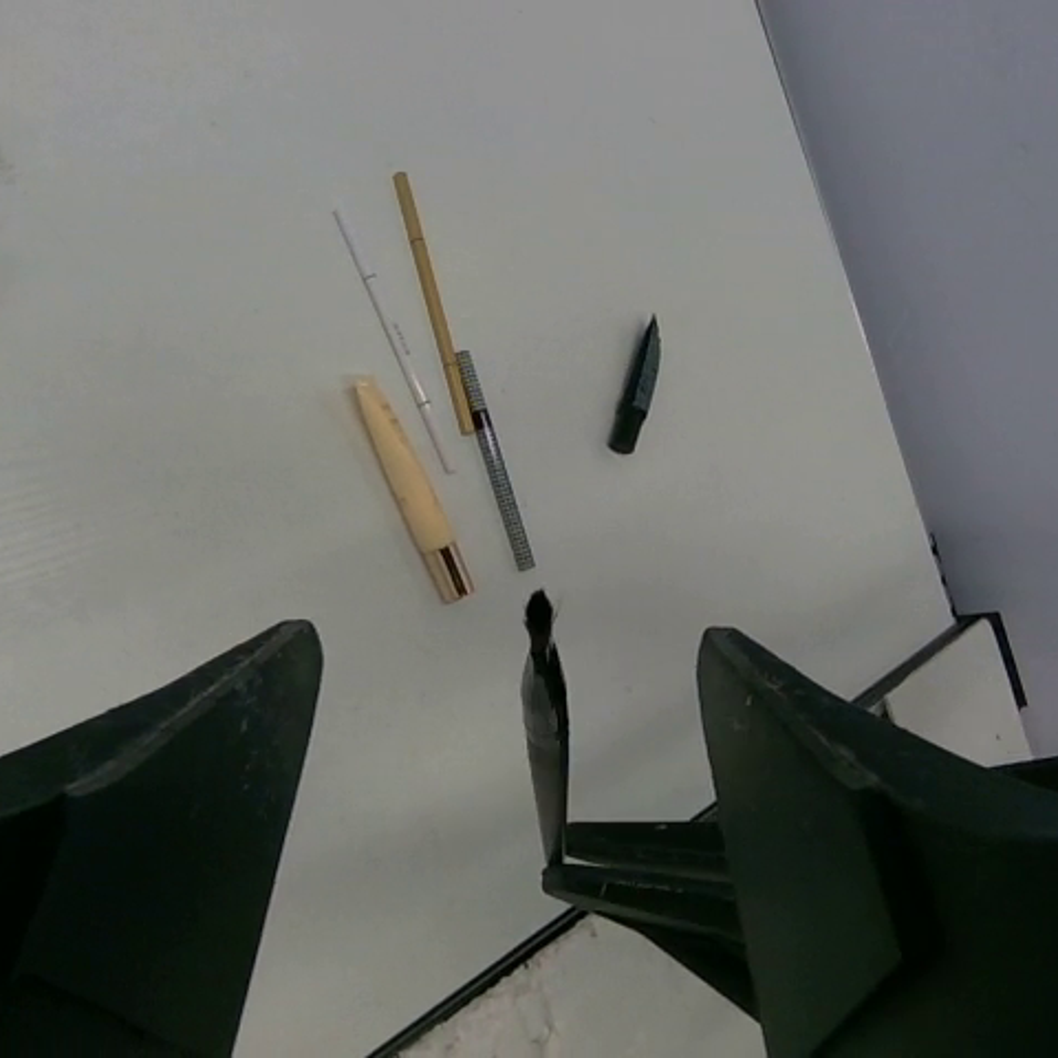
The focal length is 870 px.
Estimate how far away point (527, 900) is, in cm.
46.2
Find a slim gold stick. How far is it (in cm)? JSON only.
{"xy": [426, 289], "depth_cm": 48.1}
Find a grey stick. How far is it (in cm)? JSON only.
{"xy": [494, 463], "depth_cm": 48.8}
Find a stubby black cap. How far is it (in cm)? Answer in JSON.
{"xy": [633, 386], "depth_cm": 54.8}
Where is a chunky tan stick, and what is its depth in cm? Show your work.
Position in the image: (411, 459)
Edge pixels: (362, 377), (460, 598)
Span in pixels = √((460 − 362)² + (598 − 377)²) = 242 px
Real span ≈ 12.5 cm
Depth = focal length × real span ÷ span in pixels = 870 × 12.5 ÷ 242 = 44.9 cm
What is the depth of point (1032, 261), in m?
0.677
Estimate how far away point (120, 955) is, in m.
0.082
